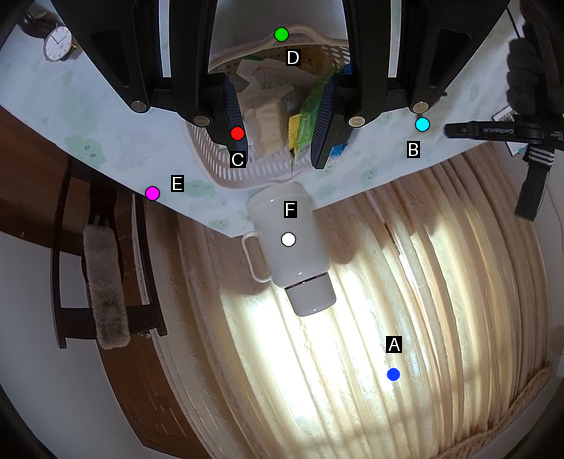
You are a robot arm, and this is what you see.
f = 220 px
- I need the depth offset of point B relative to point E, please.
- 5.7 centimetres
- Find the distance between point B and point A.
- 100.6 centimetres
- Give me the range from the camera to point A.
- 71.5 centimetres
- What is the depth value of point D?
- 9.1 centimetres
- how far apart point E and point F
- 24.4 centimetres
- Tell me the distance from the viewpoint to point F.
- 38.6 centimetres
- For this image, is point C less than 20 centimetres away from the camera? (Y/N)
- Y
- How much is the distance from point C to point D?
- 6.8 centimetres
